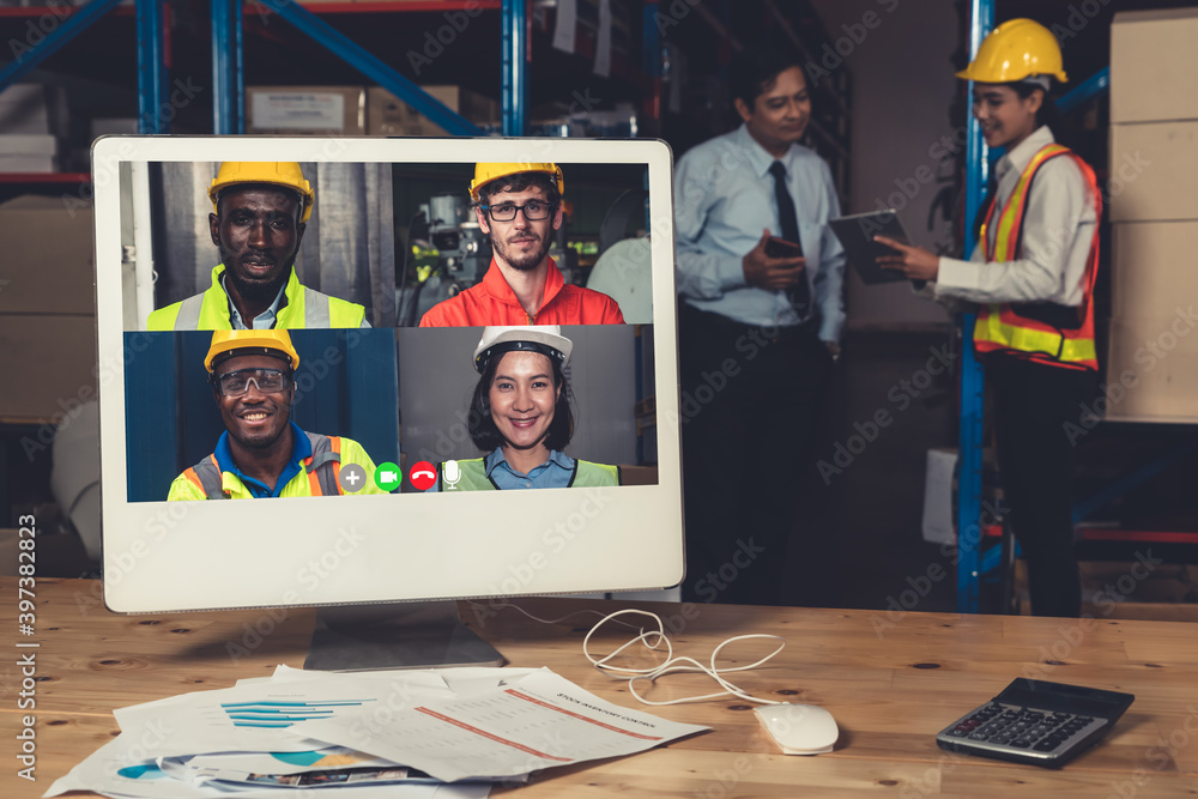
What's the length of the vector from the mouse cable at (654, 645) to the monitor stand at (397, 639), in centimetres?
=> Around 21.9 centimeters, point to point.
Farther one, the mouse cable at (654, 645) or the calculator?
=> The mouse cable is more distant.
Estimate the distance that separates the computer monitor at (375, 371) and the calculator at (1036, 722). (Unit: centimetres)
=> I'd say 57.0 centimeters.
